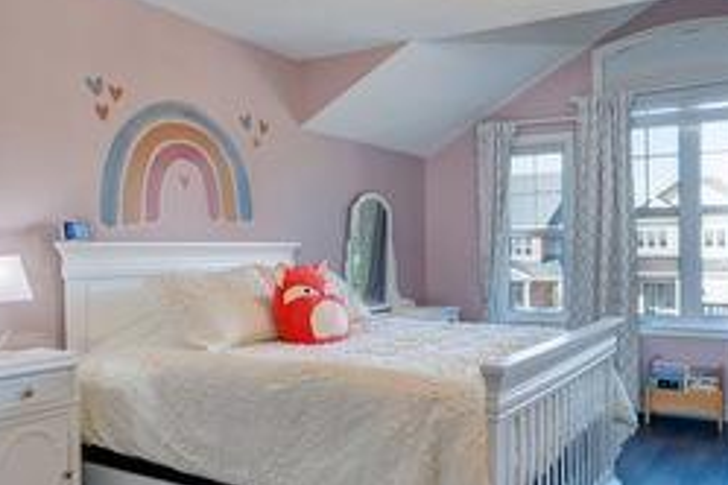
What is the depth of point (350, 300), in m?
3.434
